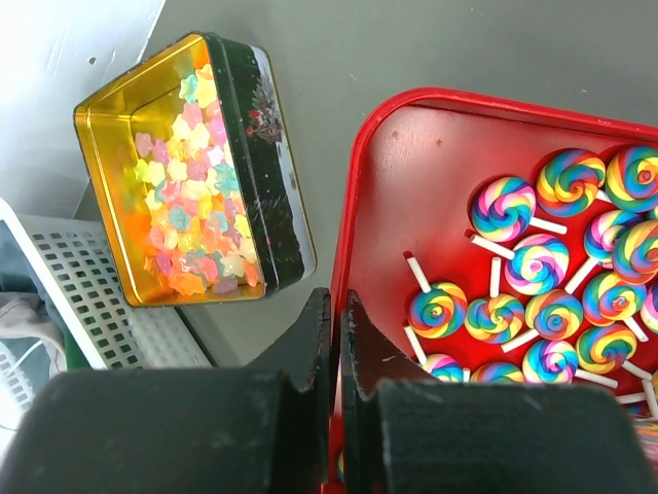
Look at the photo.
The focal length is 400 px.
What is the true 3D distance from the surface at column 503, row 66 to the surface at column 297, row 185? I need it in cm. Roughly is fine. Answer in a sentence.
The surface at column 297, row 185 lies at a distance from the surface at column 503, row 66 of about 15 cm.
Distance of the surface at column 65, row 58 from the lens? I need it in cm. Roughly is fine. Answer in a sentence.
Along the camera's viewing axis, the surface at column 65, row 58 is 31 cm out.
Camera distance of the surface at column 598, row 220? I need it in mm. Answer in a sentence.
Along the camera's viewing axis, the surface at column 598, row 220 is 160 mm out.
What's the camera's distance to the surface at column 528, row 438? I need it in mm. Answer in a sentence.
Looking through the camera, the surface at column 528, row 438 is about 30 mm away.
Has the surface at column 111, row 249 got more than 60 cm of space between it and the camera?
no
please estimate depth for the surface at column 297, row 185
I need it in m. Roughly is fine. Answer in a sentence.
The surface at column 297, row 185 sits 0.29 m from the camera.
